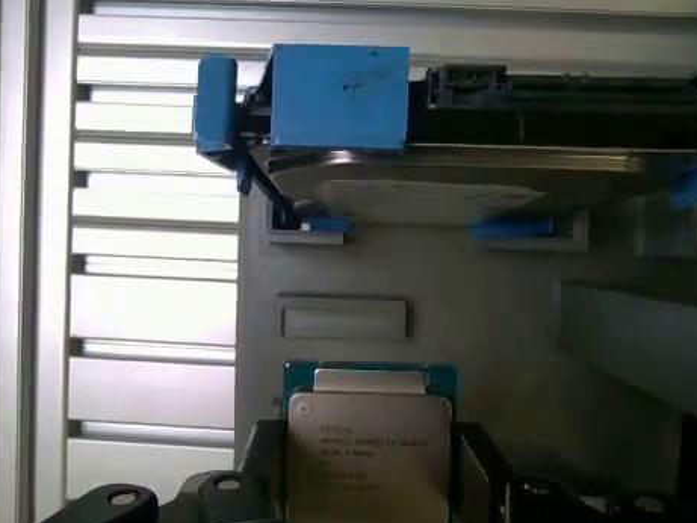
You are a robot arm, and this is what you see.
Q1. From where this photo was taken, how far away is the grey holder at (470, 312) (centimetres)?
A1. 26.8

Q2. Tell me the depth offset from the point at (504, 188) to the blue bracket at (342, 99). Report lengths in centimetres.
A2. -4.3

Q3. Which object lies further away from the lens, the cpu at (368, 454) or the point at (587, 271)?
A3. point at (587, 271)

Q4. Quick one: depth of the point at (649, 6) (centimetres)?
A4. 27.2

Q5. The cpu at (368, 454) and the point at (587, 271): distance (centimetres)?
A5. 16.8

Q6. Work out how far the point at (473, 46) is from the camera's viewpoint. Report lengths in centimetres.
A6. 27.3

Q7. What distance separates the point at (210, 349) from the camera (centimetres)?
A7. 27.6

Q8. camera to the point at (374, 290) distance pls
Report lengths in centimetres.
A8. 26.7

